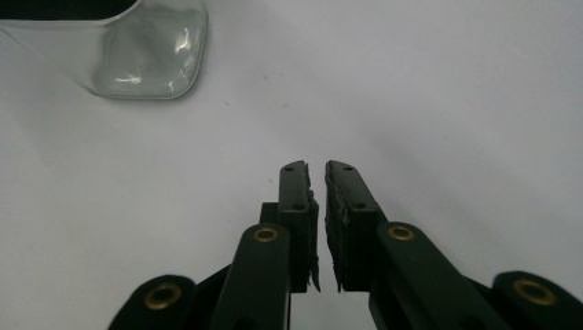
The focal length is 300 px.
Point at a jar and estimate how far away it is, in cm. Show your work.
Location: (147, 55)
Edges: (32, 50), (202, 50)
Span in pixels = 202 - 32 = 170 px
Physical span ≈ 11.1 cm
Distance = focal length * physical span / span in pixels = 300 * 11.1 / 170 = 19.6 cm
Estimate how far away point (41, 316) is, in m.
0.146
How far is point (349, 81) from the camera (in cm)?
17.5
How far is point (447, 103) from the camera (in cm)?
16.9
